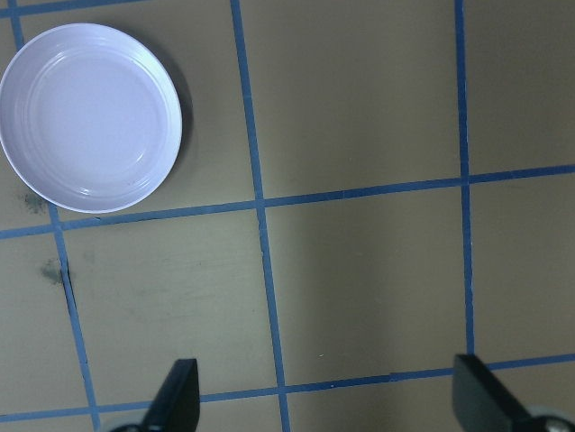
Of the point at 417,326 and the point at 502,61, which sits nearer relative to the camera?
the point at 502,61

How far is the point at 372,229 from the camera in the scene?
0.49 meters

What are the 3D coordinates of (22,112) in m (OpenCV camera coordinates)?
(-0.292, -0.114, 0.459)

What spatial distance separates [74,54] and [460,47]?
1.386ft

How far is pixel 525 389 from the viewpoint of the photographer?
530 mm

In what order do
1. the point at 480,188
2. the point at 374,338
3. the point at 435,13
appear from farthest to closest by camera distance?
the point at 374,338 → the point at 480,188 → the point at 435,13

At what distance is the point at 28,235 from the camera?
496 millimetres

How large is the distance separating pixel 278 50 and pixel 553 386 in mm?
538

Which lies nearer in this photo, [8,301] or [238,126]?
[238,126]

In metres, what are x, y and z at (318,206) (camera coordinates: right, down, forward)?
(0.037, -0.012, 0.489)

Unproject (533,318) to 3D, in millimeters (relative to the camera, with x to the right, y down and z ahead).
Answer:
(306, 128, 513)

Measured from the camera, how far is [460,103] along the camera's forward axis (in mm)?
467

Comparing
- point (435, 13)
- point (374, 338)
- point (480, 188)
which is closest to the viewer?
point (435, 13)

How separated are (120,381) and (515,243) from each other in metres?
0.52

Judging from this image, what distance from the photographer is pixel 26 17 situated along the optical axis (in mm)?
454

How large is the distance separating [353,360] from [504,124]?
1.092ft

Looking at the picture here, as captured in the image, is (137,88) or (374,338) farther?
(374,338)

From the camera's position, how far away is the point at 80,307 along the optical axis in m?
0.51

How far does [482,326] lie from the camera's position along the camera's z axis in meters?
0.52

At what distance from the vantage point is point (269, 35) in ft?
1.50

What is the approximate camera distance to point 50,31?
43.3 centimetres

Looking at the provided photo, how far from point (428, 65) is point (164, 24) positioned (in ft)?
0.96

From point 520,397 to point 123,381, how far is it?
1.666 feet
